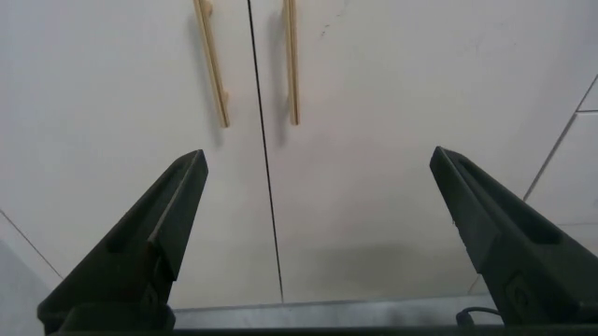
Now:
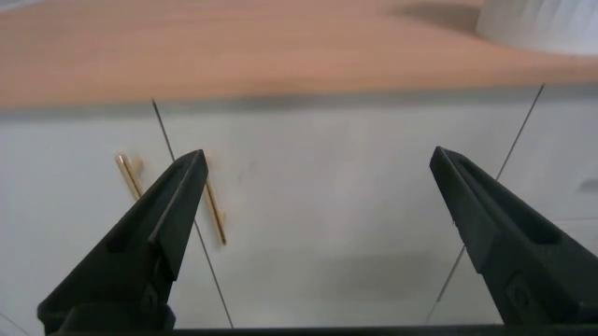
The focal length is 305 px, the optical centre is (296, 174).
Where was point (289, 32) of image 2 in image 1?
out of view
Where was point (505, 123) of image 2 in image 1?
out of view
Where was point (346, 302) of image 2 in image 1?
[408, 231]
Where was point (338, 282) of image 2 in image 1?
[407, 198]
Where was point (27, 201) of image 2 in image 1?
[69, 43]
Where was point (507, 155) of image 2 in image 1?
out of view
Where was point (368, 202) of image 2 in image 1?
[468, 67]
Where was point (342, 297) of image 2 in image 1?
[406, 222]
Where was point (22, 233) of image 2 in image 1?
[57, 101]
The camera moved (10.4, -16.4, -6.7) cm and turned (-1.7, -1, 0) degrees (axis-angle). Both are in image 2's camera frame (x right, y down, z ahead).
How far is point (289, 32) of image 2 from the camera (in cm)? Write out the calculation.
Same point in image 1: out of view, so can't triangulate
Depth ~ 39.9 cm
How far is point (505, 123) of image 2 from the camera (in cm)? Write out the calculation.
Same point in image 1: out of view, so can't triangulate
Depth ~ 32.3 cm
